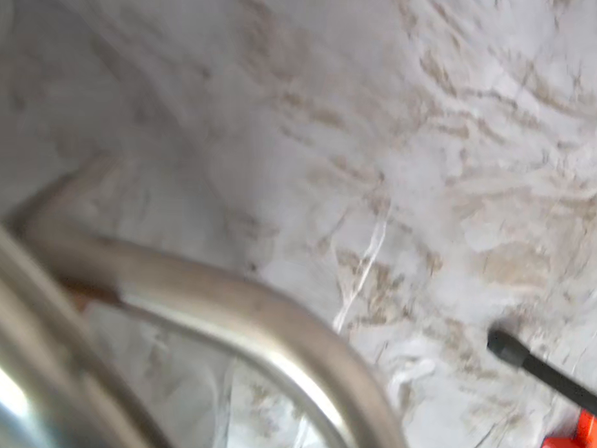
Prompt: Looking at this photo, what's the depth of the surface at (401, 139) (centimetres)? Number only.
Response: 23.4

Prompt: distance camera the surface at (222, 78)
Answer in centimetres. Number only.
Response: 21.8

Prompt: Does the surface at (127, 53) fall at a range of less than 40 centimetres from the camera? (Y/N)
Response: Y

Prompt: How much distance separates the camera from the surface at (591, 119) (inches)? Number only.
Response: 9.6

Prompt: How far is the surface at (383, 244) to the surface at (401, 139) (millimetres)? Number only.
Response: 56

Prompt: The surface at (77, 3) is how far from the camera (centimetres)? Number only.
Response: 20.7

